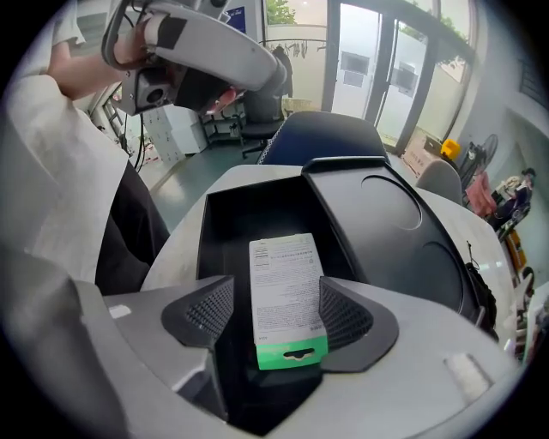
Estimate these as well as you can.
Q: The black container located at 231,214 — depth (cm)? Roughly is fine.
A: 17 centimeters
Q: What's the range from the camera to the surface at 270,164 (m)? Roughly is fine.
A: 0.35 meters
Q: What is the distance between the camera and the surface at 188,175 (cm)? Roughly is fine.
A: 162 centimeters
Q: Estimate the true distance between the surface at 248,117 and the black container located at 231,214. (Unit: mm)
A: 1757 millimeters
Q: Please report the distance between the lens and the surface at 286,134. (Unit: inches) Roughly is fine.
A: 13 inches
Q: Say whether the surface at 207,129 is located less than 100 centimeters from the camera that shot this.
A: Nope
